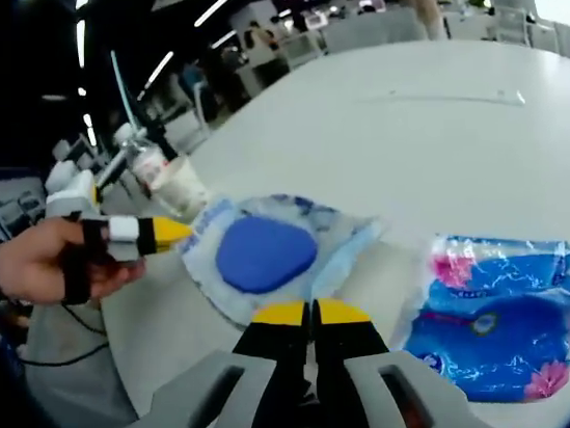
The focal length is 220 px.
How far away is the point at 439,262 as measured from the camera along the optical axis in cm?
12.0

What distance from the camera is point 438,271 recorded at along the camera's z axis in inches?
4.56

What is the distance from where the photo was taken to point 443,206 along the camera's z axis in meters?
0.143

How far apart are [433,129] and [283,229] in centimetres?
20.7

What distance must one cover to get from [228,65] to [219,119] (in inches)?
42.16

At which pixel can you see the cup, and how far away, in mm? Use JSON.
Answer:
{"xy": [182, 187], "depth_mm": 252}

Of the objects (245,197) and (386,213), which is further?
(245,197)

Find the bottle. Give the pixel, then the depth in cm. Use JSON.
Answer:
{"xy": [150, 165], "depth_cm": 27.6}

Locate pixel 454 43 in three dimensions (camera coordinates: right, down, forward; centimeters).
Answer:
(55.0, -56.5, 39.3)

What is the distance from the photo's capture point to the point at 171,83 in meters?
3.552

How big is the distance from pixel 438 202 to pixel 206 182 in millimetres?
364

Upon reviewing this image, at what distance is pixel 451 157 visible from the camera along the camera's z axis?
0.547 ft

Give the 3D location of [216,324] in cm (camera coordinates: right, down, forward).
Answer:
(-6.3, 9.9, 17.4)

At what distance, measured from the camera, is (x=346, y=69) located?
0.516 meters

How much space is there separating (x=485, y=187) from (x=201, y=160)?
1.725 ft

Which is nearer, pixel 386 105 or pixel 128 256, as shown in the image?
pixel 128 256

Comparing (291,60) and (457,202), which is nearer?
(457,202)

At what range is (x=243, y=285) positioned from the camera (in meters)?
0.172

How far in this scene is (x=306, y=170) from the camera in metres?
0.259
